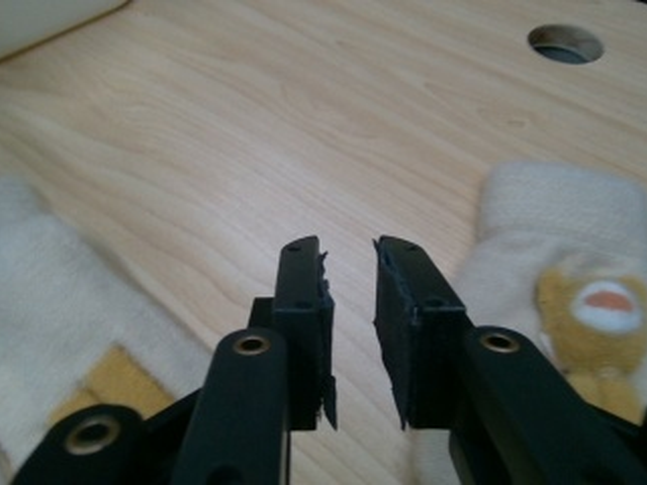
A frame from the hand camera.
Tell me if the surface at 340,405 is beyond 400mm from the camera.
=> no
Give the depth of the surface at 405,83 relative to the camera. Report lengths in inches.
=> 11.3in
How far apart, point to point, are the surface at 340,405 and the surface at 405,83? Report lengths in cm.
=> 20.8cm
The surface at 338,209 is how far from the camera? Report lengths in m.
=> 0.227m
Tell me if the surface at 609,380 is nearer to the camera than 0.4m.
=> yes
